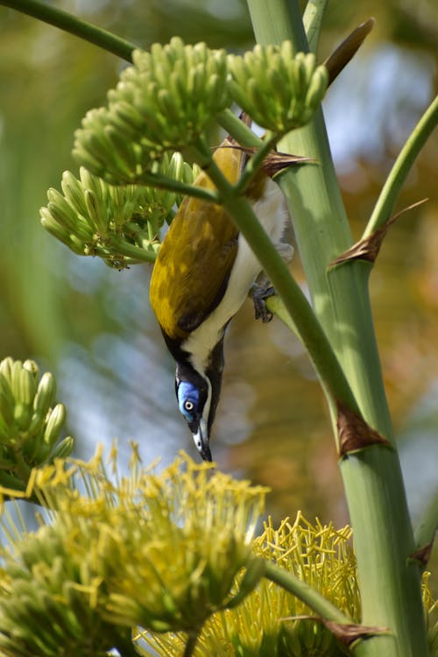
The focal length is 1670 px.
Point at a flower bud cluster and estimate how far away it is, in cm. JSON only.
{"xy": [112, 214], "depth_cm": 92.8}
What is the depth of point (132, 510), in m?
0.752
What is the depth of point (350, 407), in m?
0.768
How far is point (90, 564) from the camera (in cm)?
73.4
